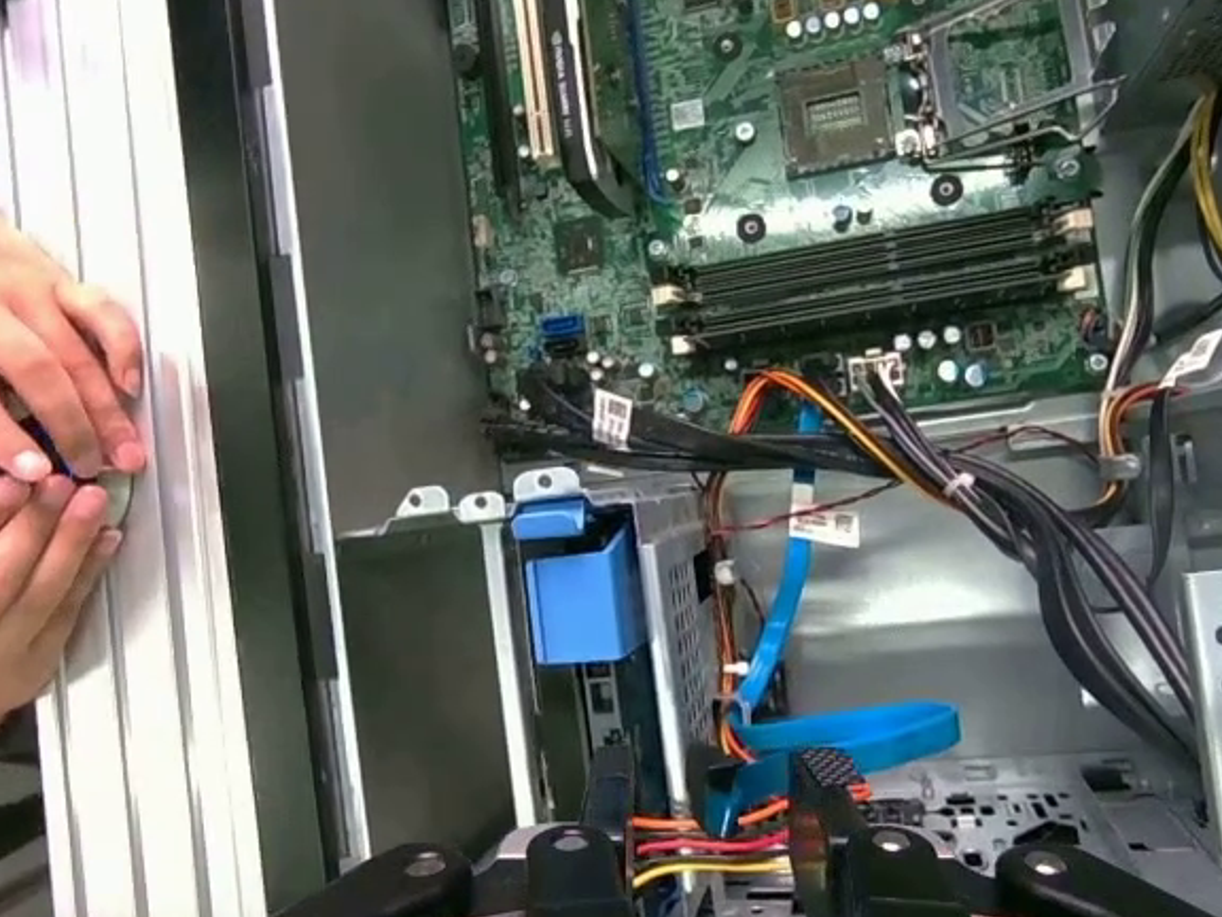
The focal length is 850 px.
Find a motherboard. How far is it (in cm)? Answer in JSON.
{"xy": [747, 156], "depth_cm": 34.2}
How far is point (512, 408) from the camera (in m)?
0.36
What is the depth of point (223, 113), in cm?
21.3
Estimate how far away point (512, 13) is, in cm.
36.7
